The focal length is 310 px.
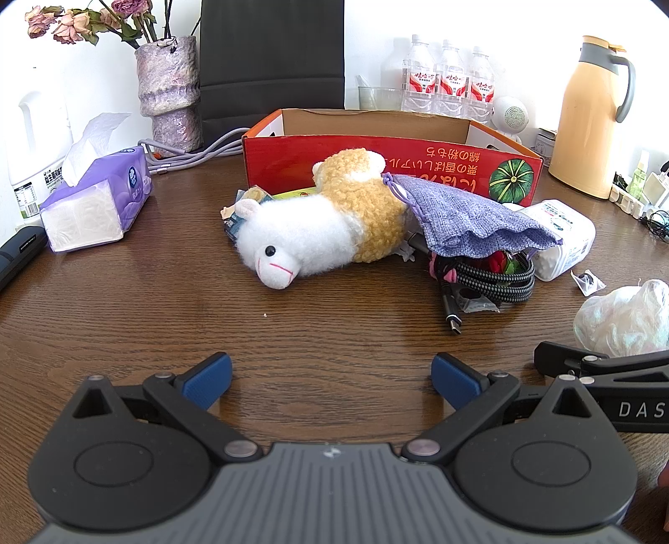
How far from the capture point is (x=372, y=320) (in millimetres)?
185

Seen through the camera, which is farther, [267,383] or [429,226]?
[429,226]

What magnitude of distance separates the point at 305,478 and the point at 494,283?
17.6 cm

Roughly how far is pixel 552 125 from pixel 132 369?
2.807 ft

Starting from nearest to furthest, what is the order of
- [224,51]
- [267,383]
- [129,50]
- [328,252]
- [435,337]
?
[267,383] < [435,337] < [328,252] < [224,51] < [129,50]

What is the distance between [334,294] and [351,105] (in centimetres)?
49.4

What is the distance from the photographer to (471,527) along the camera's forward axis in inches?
1.38

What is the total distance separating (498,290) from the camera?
18.1 centimetres

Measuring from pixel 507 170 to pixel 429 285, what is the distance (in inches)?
7.32

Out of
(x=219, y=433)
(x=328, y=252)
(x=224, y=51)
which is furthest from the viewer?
(x=224, y=51)

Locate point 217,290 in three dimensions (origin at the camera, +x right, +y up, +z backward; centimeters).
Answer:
(-8.0, -0.7, -20.6)

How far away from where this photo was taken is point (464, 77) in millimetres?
464

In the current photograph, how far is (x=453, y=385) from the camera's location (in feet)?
0.375

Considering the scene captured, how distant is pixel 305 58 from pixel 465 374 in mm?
507

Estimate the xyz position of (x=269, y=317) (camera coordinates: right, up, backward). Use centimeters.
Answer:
(-3.9, -2.2, -18.6)

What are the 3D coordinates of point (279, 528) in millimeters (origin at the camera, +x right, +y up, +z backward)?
(-9, -40, -38)

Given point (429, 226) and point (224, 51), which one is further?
point (224, 51)

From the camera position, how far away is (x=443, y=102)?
1.638 ft

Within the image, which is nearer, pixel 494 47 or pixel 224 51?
pixel 224 51

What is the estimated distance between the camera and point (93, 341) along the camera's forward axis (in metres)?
0.162

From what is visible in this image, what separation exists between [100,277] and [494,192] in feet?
1.310

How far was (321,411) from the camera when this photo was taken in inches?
5.42

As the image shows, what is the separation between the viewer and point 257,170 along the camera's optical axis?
0.290 m
